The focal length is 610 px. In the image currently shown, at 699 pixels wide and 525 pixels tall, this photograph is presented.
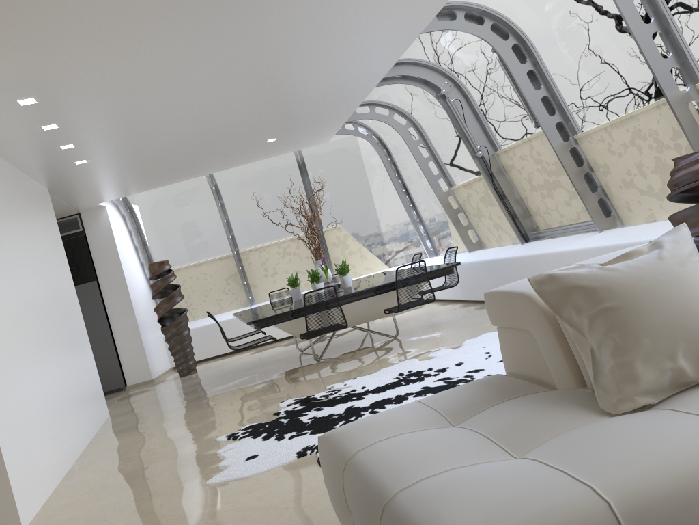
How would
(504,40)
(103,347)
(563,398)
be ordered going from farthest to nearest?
(103,347) > (504,40) > (563,398)

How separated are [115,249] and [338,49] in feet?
19.3

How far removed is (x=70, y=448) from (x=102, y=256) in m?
4.75

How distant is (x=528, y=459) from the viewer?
5.69 ft

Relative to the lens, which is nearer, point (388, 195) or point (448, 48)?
point (448, 48)

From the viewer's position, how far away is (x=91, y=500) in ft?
13.5

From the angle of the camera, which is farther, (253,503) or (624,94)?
(624,94)

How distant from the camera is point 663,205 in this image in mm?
5558

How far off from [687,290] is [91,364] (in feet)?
22.7

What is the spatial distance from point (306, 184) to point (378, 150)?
1.35 m

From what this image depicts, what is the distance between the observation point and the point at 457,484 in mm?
1631

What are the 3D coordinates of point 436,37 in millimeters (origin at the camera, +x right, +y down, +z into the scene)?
(955, -2461, 6643)

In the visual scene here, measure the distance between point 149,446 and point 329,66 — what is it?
3.77 metres

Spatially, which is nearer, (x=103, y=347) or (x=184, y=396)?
(x=184, y=396)

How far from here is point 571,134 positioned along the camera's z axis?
6.13 m

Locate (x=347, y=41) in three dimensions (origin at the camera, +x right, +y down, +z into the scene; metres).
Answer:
(-0.01, -1.86, 5.10)

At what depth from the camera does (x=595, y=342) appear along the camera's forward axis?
201 centimetres

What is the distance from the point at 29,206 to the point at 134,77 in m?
2.50

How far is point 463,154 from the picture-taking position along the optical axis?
27.3ft

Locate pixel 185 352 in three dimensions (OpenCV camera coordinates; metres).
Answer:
(-2.53, 1.39, 9.34)

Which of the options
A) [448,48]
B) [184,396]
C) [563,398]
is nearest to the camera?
[563,398]

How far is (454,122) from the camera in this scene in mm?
7514

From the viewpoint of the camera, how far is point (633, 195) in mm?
5827
